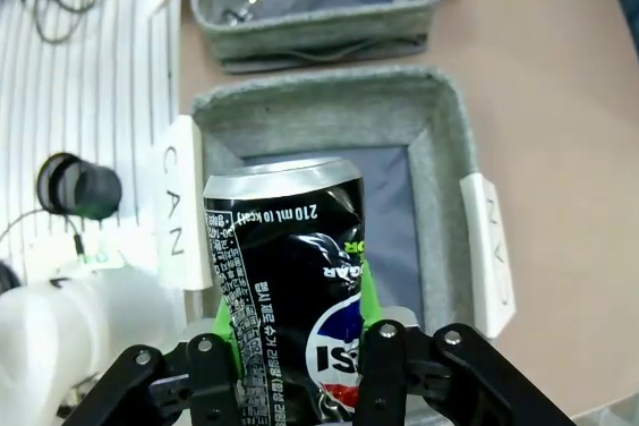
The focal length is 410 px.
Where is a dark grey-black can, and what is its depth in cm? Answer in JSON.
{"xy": [289, 279], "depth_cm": 10.9}
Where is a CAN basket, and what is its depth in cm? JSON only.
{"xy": [444, 147], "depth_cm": 34.5}
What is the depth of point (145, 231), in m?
0.54
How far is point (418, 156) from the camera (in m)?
0.38
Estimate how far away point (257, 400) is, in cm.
11.6
